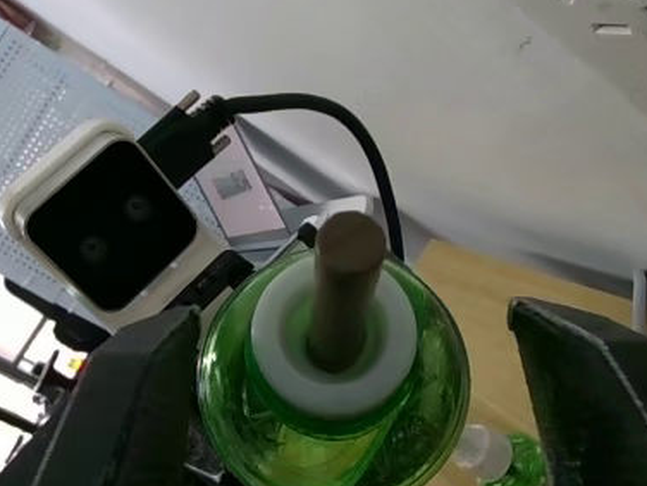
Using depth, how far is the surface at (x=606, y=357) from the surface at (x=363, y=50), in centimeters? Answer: 37.3 cm
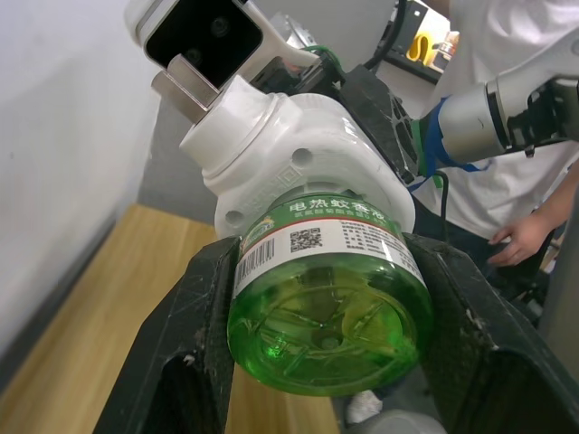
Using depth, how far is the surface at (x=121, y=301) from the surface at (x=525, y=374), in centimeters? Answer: 40.3 cm
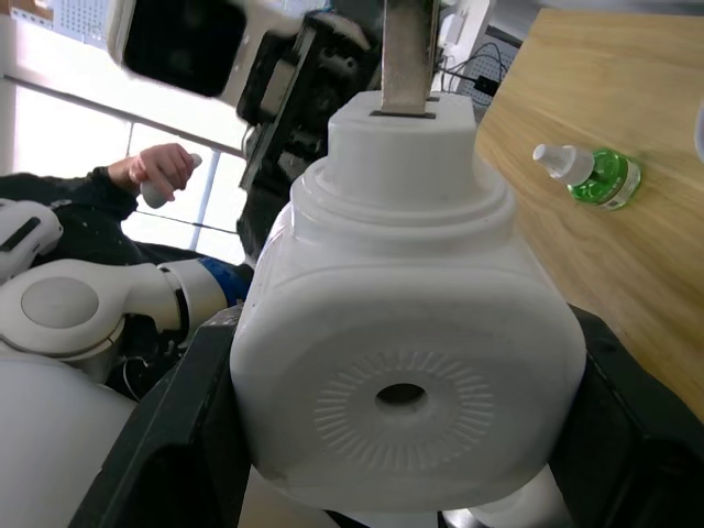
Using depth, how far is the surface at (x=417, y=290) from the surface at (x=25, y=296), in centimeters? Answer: 28.9 cm
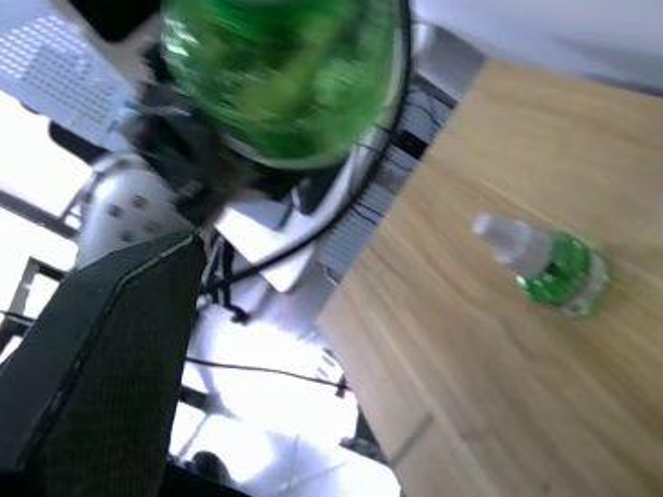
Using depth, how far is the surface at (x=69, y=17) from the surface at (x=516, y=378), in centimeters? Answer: 32.9 cm
